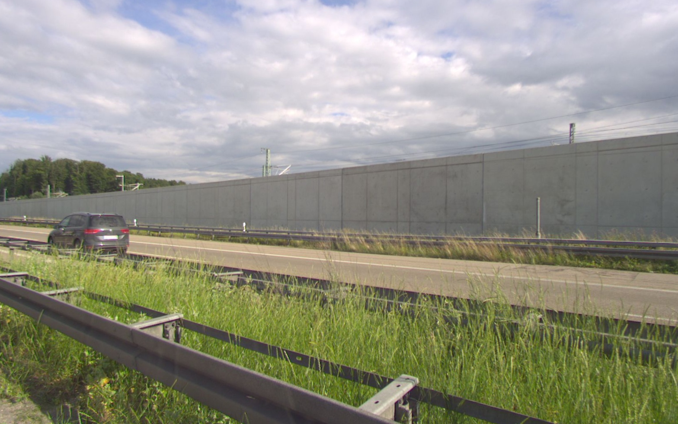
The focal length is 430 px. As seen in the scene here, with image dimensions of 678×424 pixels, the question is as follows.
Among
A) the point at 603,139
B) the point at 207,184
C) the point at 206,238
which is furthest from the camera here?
the point at 207,184

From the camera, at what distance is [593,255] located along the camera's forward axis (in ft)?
52.6

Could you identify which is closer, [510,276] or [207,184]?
[510,276]

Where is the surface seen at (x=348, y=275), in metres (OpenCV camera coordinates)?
(0.26, 1.69, 11.95)

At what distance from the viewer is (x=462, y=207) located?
2537 cm

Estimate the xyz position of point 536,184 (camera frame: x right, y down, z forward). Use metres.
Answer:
(10.17, -1.38, 22.91)

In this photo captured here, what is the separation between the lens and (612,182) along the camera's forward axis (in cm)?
2091

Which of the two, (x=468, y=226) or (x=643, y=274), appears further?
(x=468, y=226)

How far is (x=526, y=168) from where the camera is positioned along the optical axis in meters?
23.3

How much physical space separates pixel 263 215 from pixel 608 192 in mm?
24145

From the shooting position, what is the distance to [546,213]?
2257 cm

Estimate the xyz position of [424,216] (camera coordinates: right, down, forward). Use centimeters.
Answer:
(521, 26, 2675)

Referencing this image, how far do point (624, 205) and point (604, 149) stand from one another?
2.66 m

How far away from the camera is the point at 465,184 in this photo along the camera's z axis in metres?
25.3

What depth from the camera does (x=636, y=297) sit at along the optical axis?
8883mm

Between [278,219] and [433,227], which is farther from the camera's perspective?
[278,219]

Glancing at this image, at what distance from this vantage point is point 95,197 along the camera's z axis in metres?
54.7

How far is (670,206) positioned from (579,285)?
1263 cm

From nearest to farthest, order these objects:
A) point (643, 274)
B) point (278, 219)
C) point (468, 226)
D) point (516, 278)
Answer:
point (516, 278), point (643, 274), point (468, 226), point (278, 219)

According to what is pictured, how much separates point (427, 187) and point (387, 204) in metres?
3.02

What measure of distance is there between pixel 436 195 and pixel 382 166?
4.30m

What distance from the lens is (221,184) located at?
130 ft

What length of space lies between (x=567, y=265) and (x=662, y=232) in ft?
22.5
